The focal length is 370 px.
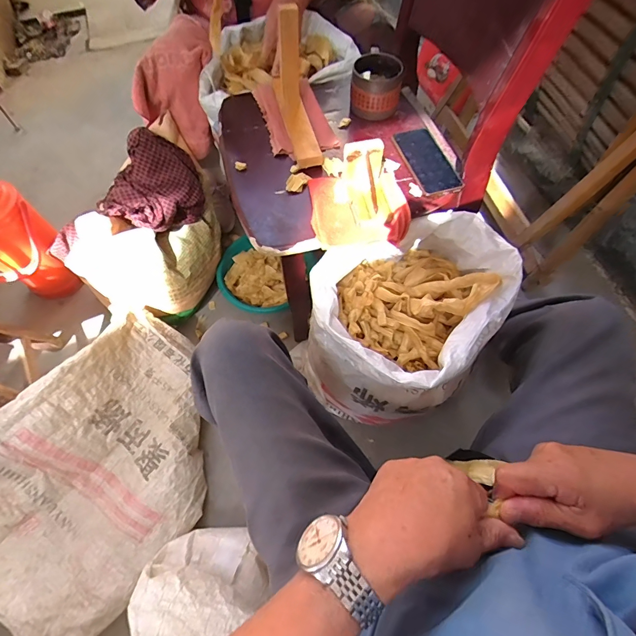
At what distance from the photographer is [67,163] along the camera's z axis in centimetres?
146.7

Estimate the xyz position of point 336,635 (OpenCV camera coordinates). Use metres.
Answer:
(0.011, 0.184, 0.213)

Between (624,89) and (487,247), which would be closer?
(487,247)

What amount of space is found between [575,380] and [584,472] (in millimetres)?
259

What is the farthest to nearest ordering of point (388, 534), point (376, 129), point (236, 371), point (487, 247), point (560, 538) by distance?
point (376, 129) > point (487, 247) > point (236, 371) > point (560, 538) > point (388, 534)

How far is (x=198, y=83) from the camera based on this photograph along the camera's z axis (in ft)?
2.72

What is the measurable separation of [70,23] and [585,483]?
2.64 meters

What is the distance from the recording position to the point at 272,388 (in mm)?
438

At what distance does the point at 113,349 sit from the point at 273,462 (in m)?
0.57

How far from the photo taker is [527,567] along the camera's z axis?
26.1cm

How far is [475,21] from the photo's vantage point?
0.56m

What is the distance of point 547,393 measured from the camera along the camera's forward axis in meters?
0.51

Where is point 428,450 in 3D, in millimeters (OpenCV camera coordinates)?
(260, 313, 870)

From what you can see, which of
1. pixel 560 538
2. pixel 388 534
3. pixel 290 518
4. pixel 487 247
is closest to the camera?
pixel 388 534

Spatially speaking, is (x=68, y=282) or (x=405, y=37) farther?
(x=68, y=282)

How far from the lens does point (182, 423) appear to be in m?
0.81

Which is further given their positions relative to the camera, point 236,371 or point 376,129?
point 376,129

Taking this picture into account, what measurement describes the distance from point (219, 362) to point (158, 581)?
429 mm

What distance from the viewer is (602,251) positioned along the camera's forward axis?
1.05m

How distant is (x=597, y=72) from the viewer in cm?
80.8

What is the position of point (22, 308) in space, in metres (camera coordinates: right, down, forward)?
(-0.921, -0.029, 1.148)

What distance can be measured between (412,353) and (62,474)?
76.0 centimetres

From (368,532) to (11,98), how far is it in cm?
193.8
